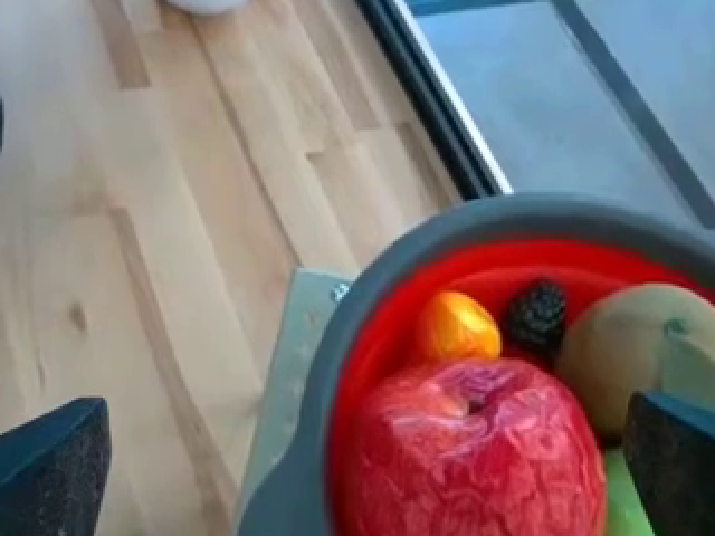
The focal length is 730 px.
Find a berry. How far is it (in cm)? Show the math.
Location: (532, 324)
Edges: (505, 308), (562, 322)
Size in pixels = √((562 - 505)² + (322 - 308)²) = 59 px
True size ≈ 2.0 cm
Depth = focal length × true size / size in pixels = 730 × 2.0 / 59 = 24.7 cm
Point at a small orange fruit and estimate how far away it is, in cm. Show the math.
Location: (459, 333)
Edges: (418, 324), (497, 324)
Size in pixels = 497 - 418 = 79 px
True size ≈ 2.6 cm
Depth = focal length × true size / size in pixels = 730 × 2.6 / 79 = 24.0 cm
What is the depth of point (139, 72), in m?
0.525
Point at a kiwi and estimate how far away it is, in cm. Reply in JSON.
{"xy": [606, 367], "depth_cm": 23.6}
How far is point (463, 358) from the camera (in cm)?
22.3
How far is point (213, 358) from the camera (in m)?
0.438
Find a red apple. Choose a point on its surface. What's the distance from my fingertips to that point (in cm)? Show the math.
Where the fingertips would meet: pixel (389, 433), depth ≈ 10.9 cm
Red apple: pixel (472, 472), depth ≈ 17.9 cm
Forward = object depth - fingertip depth = 17.9 - 10.9 = 7.0 cm
Right of the fingertips ≈ 2.7 cm
Down from the fingertips ≈ 2.1 cm
Total distance = √(forward² + right² + down²) = √(7.0² + 2.7² + 2.1²) = 7.8 cm
